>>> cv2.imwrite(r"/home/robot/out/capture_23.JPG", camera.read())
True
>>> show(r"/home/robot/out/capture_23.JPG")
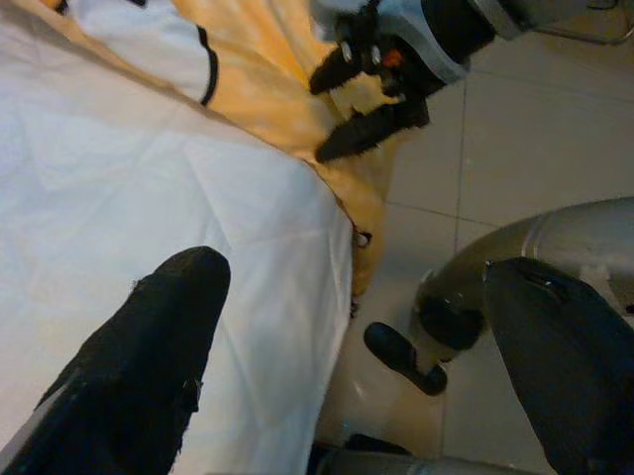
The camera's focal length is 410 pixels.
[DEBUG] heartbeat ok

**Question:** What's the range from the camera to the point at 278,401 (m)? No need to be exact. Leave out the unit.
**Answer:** 0.26

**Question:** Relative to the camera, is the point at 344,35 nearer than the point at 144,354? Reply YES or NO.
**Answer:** NO

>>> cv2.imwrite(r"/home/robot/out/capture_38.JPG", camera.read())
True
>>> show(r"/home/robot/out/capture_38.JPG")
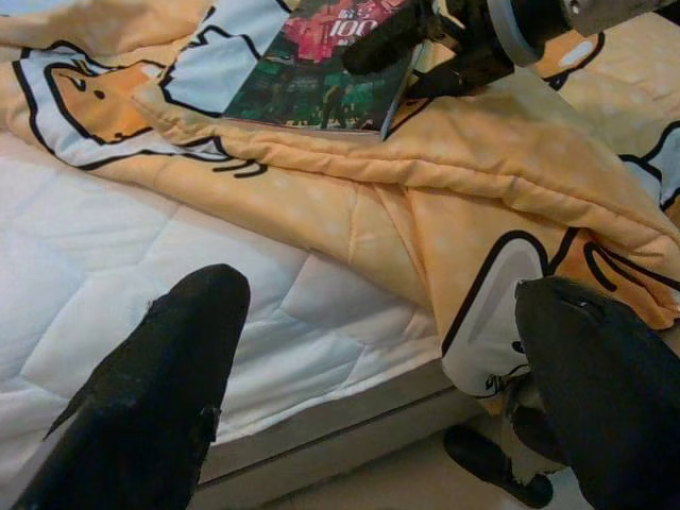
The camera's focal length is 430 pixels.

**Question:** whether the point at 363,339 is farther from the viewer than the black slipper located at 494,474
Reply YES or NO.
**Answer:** NO

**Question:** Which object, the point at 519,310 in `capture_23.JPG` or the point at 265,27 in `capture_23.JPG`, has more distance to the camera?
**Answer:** point at 265,27 in `capture_23.JPG`

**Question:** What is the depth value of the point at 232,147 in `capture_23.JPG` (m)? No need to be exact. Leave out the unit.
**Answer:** 0.31

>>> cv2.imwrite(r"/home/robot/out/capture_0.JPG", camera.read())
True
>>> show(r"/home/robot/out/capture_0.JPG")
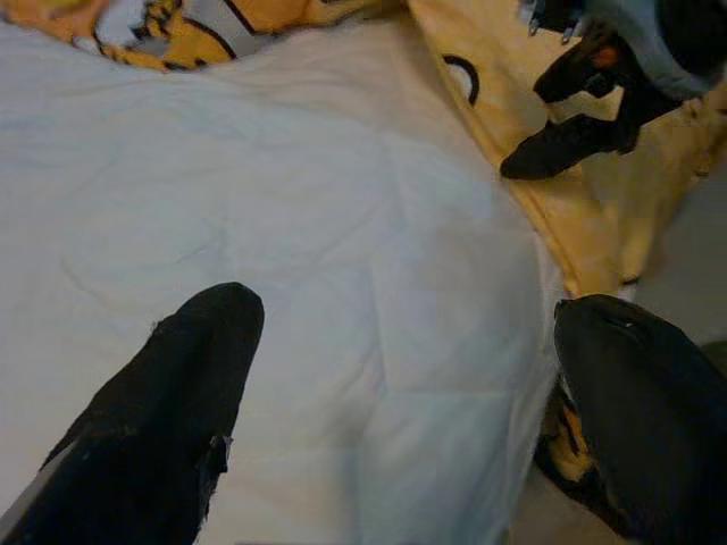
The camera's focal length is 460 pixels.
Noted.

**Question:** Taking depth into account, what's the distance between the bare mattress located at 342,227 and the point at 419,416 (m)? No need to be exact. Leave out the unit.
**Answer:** 0.13

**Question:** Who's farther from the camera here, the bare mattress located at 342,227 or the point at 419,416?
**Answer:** bare mattress located at 342,227

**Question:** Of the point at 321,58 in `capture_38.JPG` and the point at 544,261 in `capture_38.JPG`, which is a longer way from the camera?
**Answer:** point at 321,58 in `capture_38.JPG`

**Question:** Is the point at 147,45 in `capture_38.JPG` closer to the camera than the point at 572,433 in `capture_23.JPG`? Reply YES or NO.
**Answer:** NO

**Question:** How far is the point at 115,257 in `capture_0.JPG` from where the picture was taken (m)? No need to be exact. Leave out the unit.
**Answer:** 0.32

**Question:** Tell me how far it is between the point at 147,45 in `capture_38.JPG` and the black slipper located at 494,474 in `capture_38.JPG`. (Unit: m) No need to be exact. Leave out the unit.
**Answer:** 0.79

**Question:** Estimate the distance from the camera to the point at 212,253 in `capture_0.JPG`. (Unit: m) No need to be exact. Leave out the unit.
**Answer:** 0.31

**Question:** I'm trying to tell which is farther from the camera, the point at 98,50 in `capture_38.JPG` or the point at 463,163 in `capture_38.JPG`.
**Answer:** point at 98,50 in `capture_38.JPG`

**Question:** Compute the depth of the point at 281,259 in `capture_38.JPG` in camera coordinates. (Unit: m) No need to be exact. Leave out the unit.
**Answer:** 0.31

